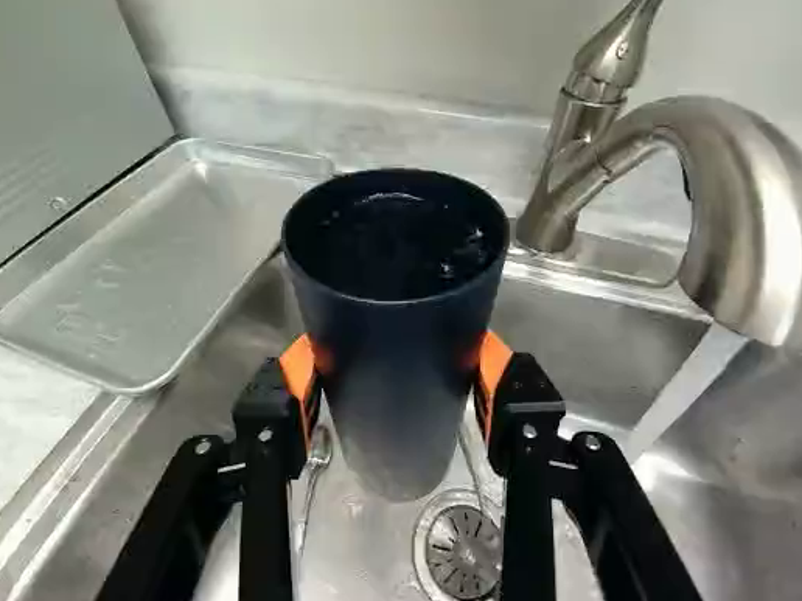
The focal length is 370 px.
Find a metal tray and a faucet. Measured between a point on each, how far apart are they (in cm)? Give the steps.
Metal tray: at (137, 281), depth: about 36.5 cm
Faucet: at (768, 202), depth: about 12.6 cm
Difference in the image plane: about 38.6 cm
Depth difference = 36.5 - 12.6 = 23.9 cm
Straight-line distance = sqrt(difference in the image plane^2 + depth difference^2) = sqrt(38.6^2 + 23.9^2) = 45.4 cm
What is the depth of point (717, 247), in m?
0.132
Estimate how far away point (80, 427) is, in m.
0.272
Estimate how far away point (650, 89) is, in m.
0.354
